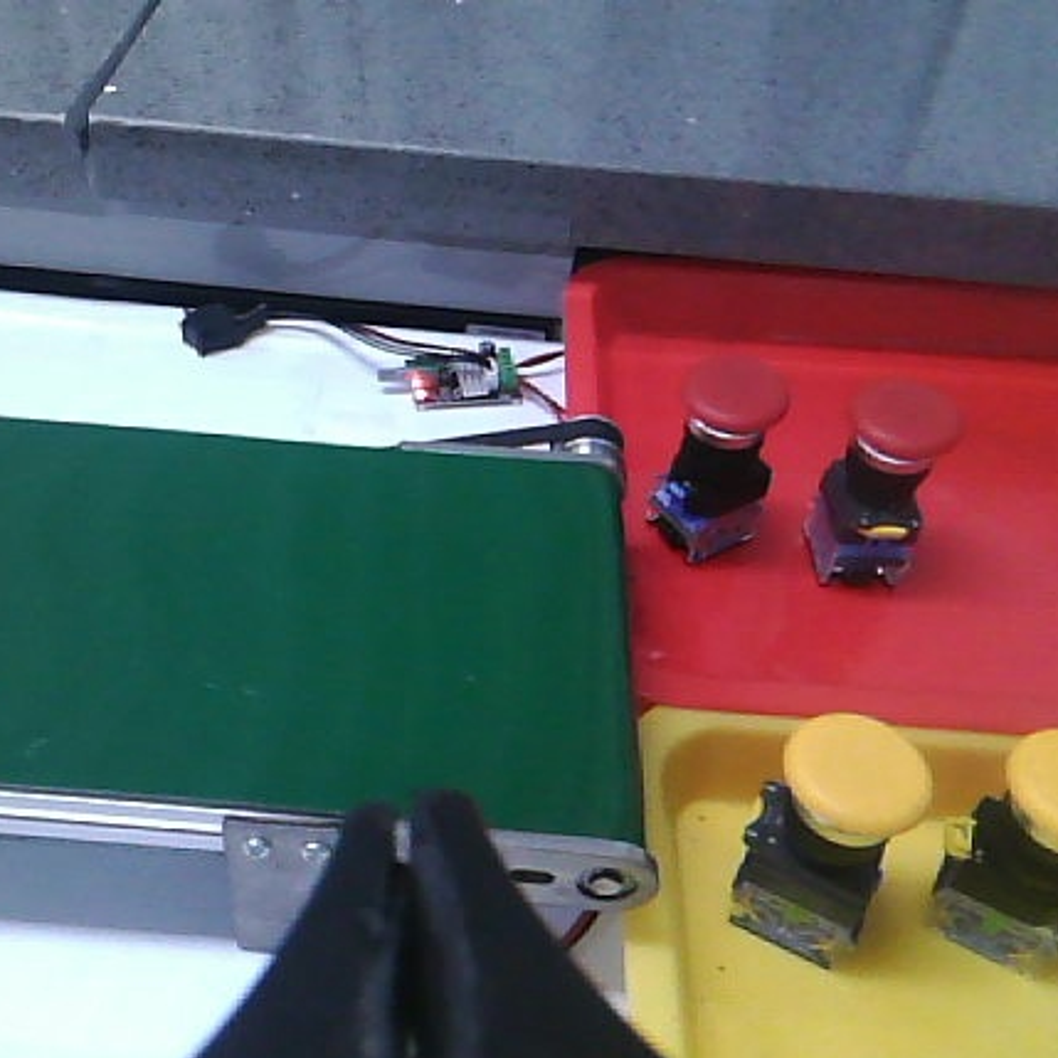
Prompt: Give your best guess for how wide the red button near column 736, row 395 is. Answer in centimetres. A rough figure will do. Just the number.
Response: 4

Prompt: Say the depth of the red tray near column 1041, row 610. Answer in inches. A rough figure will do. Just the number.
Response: 18

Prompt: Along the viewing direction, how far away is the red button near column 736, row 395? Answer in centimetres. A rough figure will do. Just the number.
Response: 43

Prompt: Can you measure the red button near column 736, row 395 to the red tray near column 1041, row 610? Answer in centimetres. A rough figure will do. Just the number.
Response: 15

